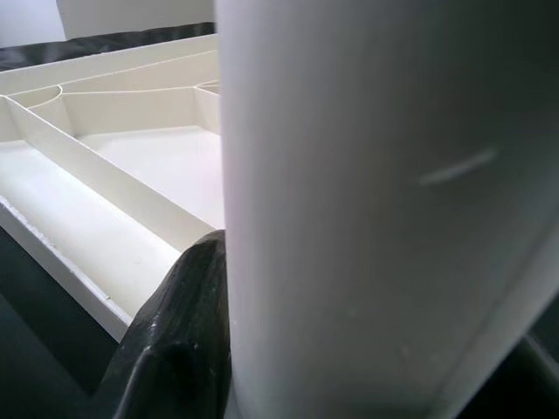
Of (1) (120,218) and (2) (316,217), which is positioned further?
(1) (120,218)

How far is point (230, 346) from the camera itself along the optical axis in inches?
2.54

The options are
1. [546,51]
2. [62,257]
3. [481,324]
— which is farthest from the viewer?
[62,257]

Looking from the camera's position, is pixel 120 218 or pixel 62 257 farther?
pixel 120 218

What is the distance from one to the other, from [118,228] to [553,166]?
15.1cm

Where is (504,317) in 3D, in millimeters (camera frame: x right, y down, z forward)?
(40, 20, 62)

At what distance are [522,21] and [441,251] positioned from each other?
1.14 inches

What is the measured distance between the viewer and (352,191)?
0.153ft

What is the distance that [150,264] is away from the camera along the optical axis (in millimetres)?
135

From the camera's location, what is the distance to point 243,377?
0.064 meters

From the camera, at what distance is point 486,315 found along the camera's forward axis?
60 millimetres

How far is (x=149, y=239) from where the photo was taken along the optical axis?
0.147 m

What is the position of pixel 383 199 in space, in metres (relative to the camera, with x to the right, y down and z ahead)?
(0.014, -0.001, 0.046)

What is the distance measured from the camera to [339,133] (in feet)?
0.146

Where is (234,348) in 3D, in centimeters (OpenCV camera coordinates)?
(-0.8, 2.6, 6.4)

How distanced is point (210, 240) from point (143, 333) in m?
0.024

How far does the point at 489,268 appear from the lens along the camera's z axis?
2.11 inches

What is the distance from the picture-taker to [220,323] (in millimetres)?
62

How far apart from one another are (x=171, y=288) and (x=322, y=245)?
31mm

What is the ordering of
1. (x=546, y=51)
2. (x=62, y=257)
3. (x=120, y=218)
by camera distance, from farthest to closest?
(x=120, y=218), (x=62, y=257), (x=546, y=51)

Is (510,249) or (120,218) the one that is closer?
(510,249)
